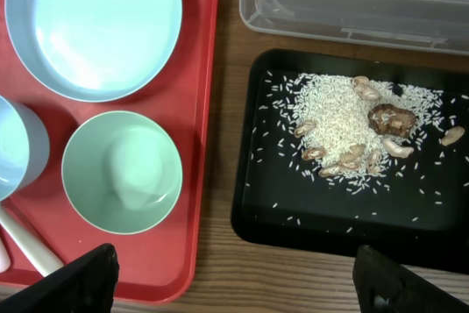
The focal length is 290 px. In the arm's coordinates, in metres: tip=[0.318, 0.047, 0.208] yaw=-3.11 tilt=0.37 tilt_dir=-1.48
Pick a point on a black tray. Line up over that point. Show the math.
Black tray: at (458, 239)
Going straight down, the gripper lands at: (240, 175)
Gap right in the picture ~ 0.234 m
Gap up in the picture ~ -0.067 m
Picture right, in the arm's axes = (cos(yaw), sin(yaw)) = (cos(-3.11), sin(-3.11)) = (-1.000, -0.032)
Picture up, in the arm's axes = (-sin(yaw), cos(yaw)) = (0.032, -1.000)
Move = gap right * picture right + gap up * picture up = 0.234 * (-1.000, -0.032) + (-0.067) * (0.032, -1.000) = (-0.236, 0.060) m
Goal = tip + move = (0.318, 0.047) + (-0.236, 0.060) = (0.082, 0.107) m
Distance to move = sqrt((-0.236)**2 + 0.060**2) = 0.244 m
Lined up before moving (within 0.02 m)? 0.244 >= 0.02, so no
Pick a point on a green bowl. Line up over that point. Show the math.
Green bowl: at (121, 160)
Going straight down, the gripper lands at: (240, 175)
Gap right in the picture ~ -0.133 m
Gap up in the picture ~ 0.013 m
Picture right, in the arm's axes = (cos(yaw), sin(yaw)) = (cos(-3.11), sin(-3.11)) = (-1.000, -0.032)
Picture up, in the arm's axes = (-sin(yaw), cos(yaw)) = (0.032, -1.000)
Move = gap right * picture right + gap up * picture up = -0.133 * (-1.000, -0.032) + 0.013 * (0.032, -1.000) = (0.133, -0.009) m
Goal = tip + move = (0.318, 0.047) + (0.133, -0.009) = (0.451, 0.038) m
Distance to move = sqrt(0.133**2 + (-0.009)**2) = 0.133 m
Lined up before moving (within 0.02 m)? 0.133 >= 0.02, so no
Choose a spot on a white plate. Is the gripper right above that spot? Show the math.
White plate: at (94, 42)
Going straight down, the gripper lands at: (240, 175)
Gap right in the picture ~ -0.160 m
Gap up in the picture ~ 0.142 m
Picture right, in the arm's axes = (cos(yaw), sin(yaw)) = (cos(-3.11), sin(-3.11)) = (-1.000, -0.032)
Picture up, in the arm's axes = (-sin(yaw), cos(yaw)) = (0.032, -1.000)
Move = gap right * picture right + gap up * picture up = -0.160 * (-1.000, -0.032) + 0.142 * (0.032, -1.000) = (0.165, -0.137) m
Goal = tip + move = (0.318, 0.047) + (0.165, -0.137) = (0.483, -0.090) m
Distance to move = sqrt(0.165**2 + (-0.137)**2) = 0.214 m
Lined up (within 0.02 m)? 0.214 >= 0.02, so no
